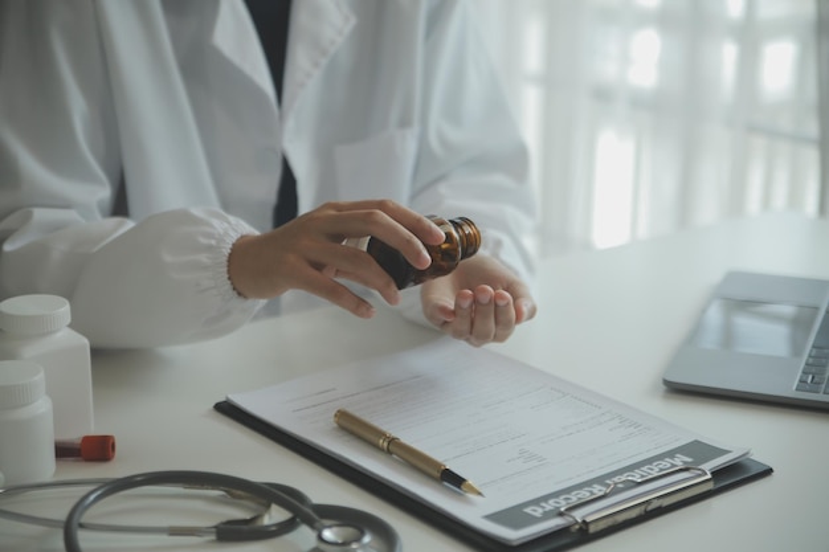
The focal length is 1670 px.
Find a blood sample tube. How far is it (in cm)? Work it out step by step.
Position in the image: (86, 448)
Endpoints: (54, 449), (114, 446)
Size in the image = sqrt((114 - 54)**2 + (449 - 446)**2) = 60 px
Real size ~ 3.9 cm
Distance = focal length * real size / size in the image = 1670 * 3.9 / 60 = 108.5 cm
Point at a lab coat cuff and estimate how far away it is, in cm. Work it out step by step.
Position in the image: (224, 256)
Endpoints: (228, 302), (229, 217)
Size in the image = sqrt((229 - 228)**2 + (302 - 217)**2) = 85 px
Real size ~ 6.5 cm
Distance = focal length * real size / size in the image = 1670 * 6.5 / 85 = 127.7 cm
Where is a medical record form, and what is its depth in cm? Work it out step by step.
Position in the image: (490, 434)
Endpoints: (232, 395), (740, 458)
Size in the image = sqrt((740 - 232)**2 + (458 - 395)**2) = 512 px
Real size ~ 34.7 cm
Distance = focal length * real size / size in the image = 1670 * 34.7 / 512 = 113.2 cm
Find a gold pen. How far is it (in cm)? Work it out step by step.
Position in the image: (401, 450)
Endpoints: (334, 413), (482, 495)
Size in the image = sqrt((482 - 334)**2 + (495 - 413)**2) = 169 px
Real size ~ 11.1 cm
Distance = focal length * real size / size in the image = 1670 * 11.1 / 169 = 109.7 cm
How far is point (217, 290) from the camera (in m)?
1.277
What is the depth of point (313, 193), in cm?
163.3
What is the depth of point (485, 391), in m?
1.211
